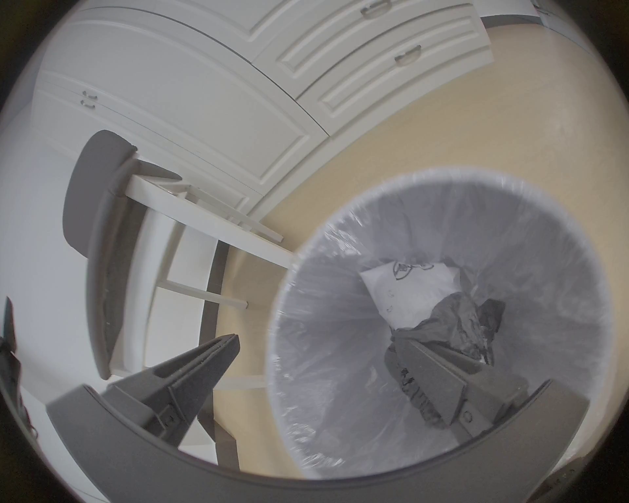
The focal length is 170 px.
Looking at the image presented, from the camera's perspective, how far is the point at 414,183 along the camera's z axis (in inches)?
3.88

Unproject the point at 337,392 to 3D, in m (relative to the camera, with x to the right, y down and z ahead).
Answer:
(0.021, 0.130, 0.129)

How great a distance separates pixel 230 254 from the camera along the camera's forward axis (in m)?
1.098

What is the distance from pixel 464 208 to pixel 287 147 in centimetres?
65.6

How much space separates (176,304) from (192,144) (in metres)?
0.794

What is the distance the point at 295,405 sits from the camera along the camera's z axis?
0.110 meters

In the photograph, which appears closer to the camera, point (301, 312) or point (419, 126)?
point (301, 312)

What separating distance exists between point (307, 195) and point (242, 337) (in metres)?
0.659

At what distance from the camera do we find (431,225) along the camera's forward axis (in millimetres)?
116

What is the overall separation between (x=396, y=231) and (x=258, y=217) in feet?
2.866

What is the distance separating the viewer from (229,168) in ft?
2.046

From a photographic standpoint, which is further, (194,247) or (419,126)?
(194,247)

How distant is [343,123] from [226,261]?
106.1 cm

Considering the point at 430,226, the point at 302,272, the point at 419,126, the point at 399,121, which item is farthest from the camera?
the point at 399,121

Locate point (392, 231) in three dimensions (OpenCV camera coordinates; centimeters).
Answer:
(6.5, -1.7, 13.5)

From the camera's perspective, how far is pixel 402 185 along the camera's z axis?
10.4cm

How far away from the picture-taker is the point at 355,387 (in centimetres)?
13.9

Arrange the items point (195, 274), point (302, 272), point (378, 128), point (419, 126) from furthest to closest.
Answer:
point (195, 274)
point (378, 128)
point (419, 126)
point (302, 272)

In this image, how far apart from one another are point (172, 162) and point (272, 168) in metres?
0.445

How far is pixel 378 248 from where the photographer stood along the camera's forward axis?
0.150 metres

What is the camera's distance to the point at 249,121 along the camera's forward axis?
47.8cm

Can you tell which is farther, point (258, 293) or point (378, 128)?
point (258, 293)

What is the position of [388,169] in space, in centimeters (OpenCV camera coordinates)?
(20.4, -22.6, 42.1)
